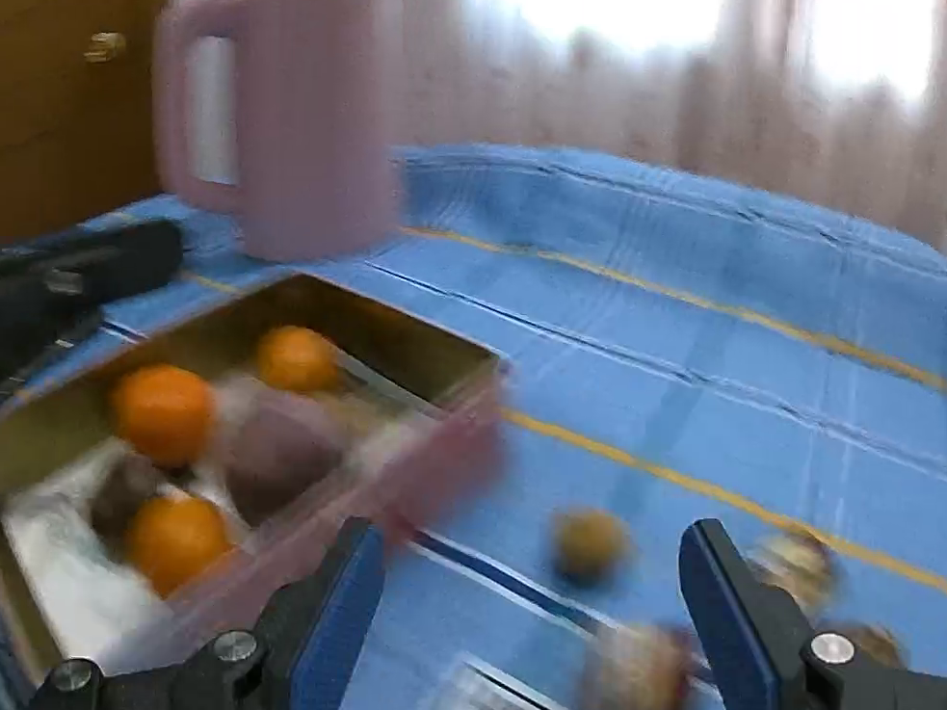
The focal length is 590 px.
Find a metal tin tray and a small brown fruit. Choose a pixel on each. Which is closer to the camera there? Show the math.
Metal tin tray: at (416, 378), depth ≈ 27.2 cm
Small brown fruit: at (589, 546), depth ≈ 19.0 cm
Compare the depths: 19.0 < 27.2
Answer: small brown fruit
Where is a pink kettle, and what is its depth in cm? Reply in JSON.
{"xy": [281, 118], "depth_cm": 36.1}
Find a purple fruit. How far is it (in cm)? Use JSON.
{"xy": [281, 455], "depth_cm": 18.7}
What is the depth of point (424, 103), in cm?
99.0
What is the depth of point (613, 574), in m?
0.20
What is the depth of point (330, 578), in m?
0.09
